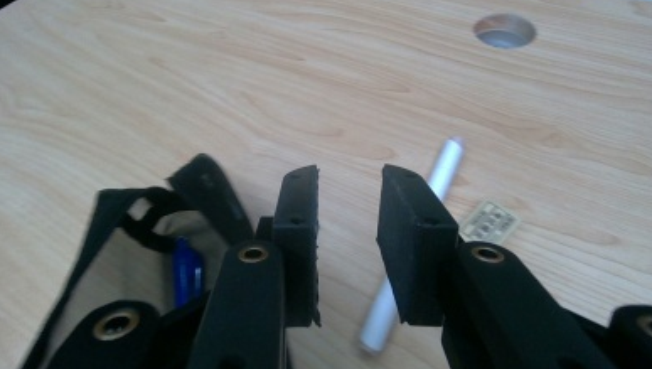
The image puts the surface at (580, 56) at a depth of 291 mm.
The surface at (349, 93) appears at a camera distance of 293 mm.
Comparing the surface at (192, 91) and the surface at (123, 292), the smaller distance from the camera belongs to the surface at (123, 292).
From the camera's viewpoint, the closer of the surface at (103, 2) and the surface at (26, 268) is the surface at (26, 268).
